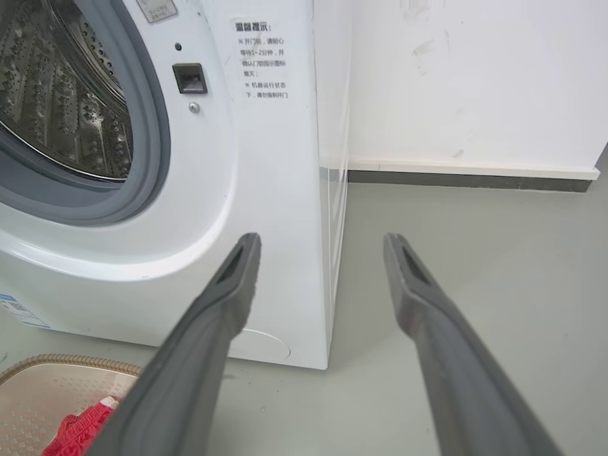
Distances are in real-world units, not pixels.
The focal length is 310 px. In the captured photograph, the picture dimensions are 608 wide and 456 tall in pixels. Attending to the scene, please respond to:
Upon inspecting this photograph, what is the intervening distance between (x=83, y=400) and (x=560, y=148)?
1131 mm

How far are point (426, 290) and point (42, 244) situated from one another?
1.723ft

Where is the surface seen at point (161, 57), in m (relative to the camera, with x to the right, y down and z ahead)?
(-0.107, -0.127, 0.233)

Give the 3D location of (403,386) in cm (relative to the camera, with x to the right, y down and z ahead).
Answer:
(16.4, 26.3, 51.3)

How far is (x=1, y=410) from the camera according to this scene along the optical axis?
415mm

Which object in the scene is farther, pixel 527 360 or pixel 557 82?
pixel 557 82

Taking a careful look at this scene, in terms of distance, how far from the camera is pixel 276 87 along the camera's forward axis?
0.21 m

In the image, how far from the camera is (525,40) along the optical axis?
62.4 centimetres

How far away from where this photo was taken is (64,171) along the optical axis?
44.5cm

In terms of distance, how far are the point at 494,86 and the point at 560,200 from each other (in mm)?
380

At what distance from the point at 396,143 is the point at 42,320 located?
2.900ft

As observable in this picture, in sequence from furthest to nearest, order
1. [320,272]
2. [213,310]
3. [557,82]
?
[557,82] > [320,272] > [213,310]

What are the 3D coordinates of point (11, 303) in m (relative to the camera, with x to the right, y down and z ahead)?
(-0.521, 0.134, 0.556)

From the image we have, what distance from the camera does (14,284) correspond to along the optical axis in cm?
49.2

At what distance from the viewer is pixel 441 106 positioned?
0.75 metres

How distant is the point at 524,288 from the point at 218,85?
0.69 metres

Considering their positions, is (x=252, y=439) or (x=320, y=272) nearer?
(x=320, y=272)

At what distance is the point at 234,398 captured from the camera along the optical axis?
524 millimetres

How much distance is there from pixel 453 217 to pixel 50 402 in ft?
2.90

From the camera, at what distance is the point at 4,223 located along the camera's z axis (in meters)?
0.42

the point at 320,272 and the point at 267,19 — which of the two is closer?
the point at 267,19

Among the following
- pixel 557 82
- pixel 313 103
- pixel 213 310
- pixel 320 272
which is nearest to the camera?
pixel 213 310

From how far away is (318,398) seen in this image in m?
0.51
